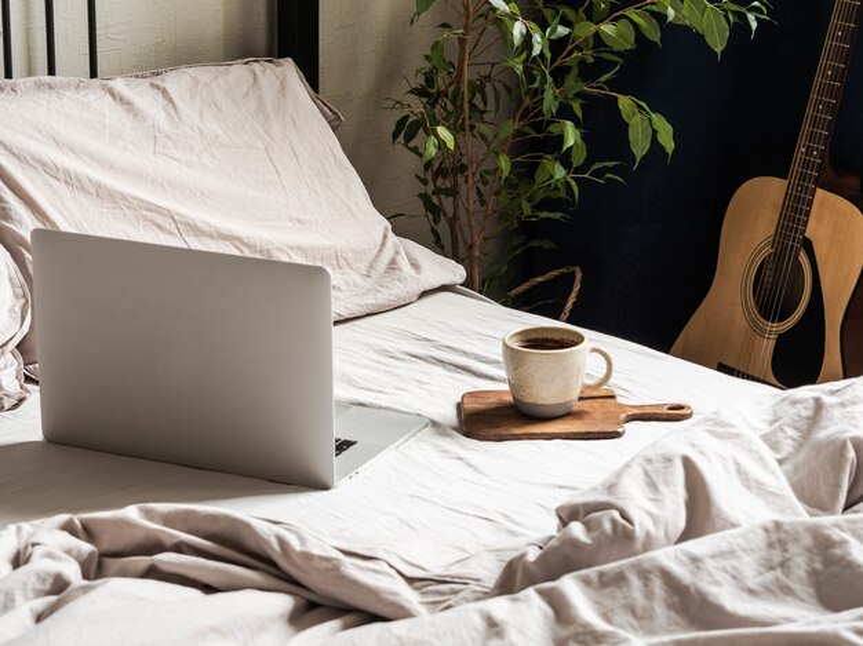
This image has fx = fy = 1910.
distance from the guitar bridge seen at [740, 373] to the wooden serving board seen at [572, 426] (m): 0.9
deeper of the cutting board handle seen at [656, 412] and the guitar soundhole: guitar soundhole
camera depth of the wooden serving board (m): 2.0
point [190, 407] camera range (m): 1.9
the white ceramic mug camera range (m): 2.0
